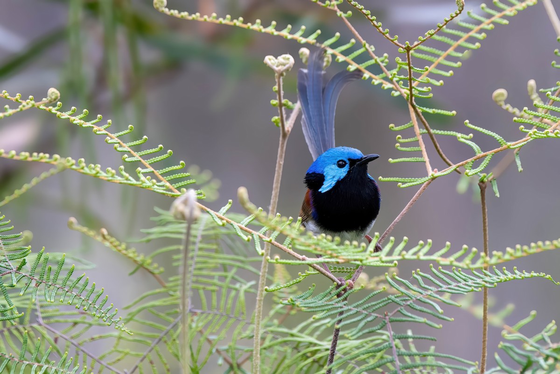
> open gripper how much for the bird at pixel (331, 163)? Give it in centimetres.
About 4.3 cm
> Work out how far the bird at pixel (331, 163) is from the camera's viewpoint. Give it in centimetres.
About 49.7 cm
